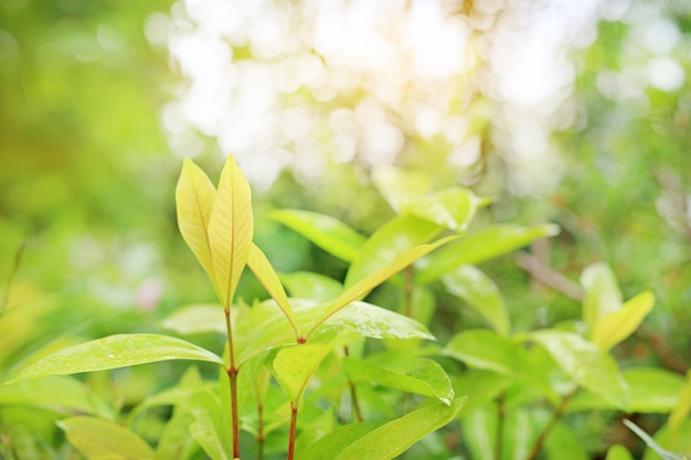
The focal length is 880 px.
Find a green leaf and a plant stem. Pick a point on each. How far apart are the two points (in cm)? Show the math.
Green leaf: at (116, 354), depth ≈ 28.1 cm
Plant stem: at (353, 392), depth ≈ 35.4 cm
Difference in the image plane ≈ 8.1 cm
Depth difference = 35.4 - 28.1 = 7.3 cm
Straight-line distance = sqrt(difference in the image plane^2 + depth difference^2) = sqrt(8.1^2 + 7.3^2) = 10.9 cm
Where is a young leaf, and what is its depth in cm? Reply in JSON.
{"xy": [231, 230], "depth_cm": 28.3}
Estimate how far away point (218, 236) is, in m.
0.284
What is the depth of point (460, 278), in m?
0.444
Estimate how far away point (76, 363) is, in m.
0.275
